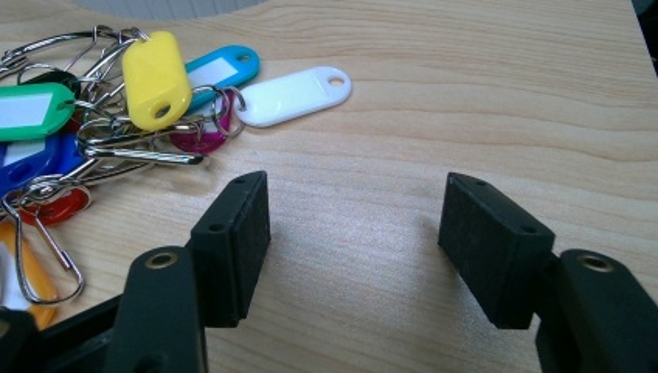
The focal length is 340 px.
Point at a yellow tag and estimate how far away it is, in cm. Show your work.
Position in the image: (159, 90)
Edges: (126, 89), (185, 72)
Size in pixels = √((185 - 126)² + (89 - 72)²) = 61 px
True size ≈ 2.0 cm
Depth = focal length · true size / size in pixels = 340 · 2.0 / 61 = 11.1 cm
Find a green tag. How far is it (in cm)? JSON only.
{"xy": [38, 106], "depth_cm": 11.2}
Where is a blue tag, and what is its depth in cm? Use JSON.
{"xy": [222, 69], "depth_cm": 13.6}
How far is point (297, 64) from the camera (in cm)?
14.6
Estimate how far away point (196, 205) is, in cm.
11.3
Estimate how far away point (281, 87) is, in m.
0.133
